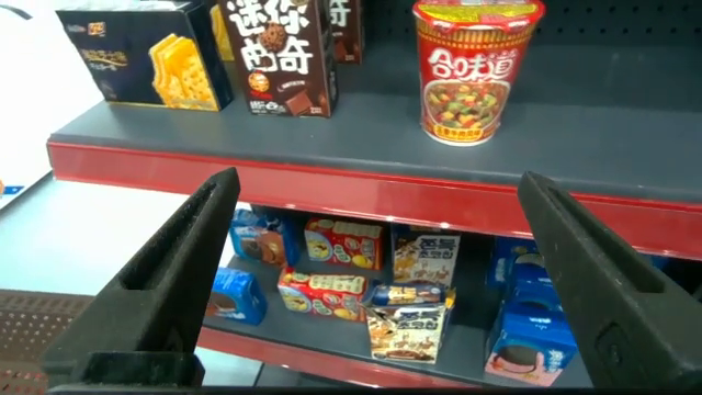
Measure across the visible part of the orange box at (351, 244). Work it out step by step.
Real size ≈ 14.8 cm
Endpoints: (305, 239), (381, 248)
Size in pixels = √((381 − 305)² + (248 − 239)²) = 77 px
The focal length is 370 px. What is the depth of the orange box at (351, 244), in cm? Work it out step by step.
Distance = focal length × real size ÷ size in pixels = 370 × 14.8 ÷ 77 = 71.1 cm
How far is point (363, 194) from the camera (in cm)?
32.0
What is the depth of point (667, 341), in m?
0.067
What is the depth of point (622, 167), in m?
0.296
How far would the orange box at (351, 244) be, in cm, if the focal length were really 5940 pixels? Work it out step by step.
Distance = focal length × real size ÷ size in pixels = 5940 × 14.8 ÷ 77 = 1141.7 cm
